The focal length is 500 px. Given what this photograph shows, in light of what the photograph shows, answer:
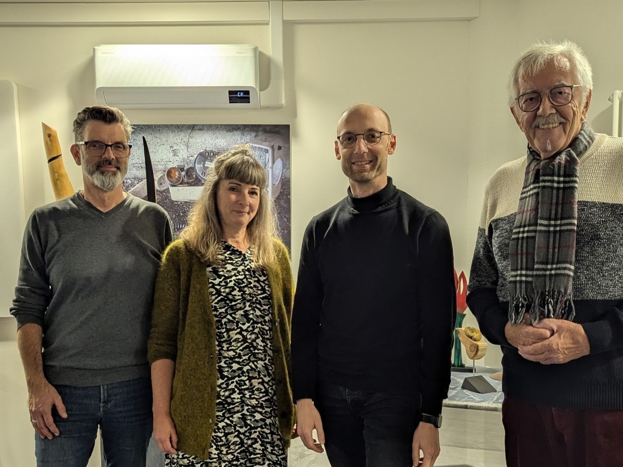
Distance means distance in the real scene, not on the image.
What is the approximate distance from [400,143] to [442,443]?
166cm

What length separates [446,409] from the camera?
2.40 m

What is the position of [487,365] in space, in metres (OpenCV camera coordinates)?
(1.00, 0.75, 2.83)

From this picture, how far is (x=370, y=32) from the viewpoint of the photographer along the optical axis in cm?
293

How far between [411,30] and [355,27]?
12.8 inches

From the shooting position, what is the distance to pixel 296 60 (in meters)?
2.95

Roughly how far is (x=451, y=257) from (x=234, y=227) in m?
0.68

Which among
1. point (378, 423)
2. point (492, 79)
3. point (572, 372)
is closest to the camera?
point (572, 372)

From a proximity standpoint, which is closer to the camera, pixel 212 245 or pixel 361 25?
pixel 212 245

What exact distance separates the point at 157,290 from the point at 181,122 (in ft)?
5.48

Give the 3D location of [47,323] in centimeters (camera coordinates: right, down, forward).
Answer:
(-85, 29, 160)

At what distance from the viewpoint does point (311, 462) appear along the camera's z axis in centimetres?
281

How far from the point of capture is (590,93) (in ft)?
3.88

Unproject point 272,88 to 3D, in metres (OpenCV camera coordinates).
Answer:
(-0.23, -0.85, 2.91)

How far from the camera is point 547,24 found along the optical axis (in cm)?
262

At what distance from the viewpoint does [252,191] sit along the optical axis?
1.60 meters

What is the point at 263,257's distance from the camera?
158 centimetres

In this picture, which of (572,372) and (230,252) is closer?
(572,372)

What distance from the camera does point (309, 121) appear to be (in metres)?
2.97

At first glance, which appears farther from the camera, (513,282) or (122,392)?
(122,392)

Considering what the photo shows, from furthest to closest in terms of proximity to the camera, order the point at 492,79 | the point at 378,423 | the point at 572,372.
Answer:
1. the point at 492,79
2. the point at 378,423
3. the point at 572,372

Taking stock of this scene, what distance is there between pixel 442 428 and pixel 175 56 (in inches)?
96.5

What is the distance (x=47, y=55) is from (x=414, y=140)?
225 cm
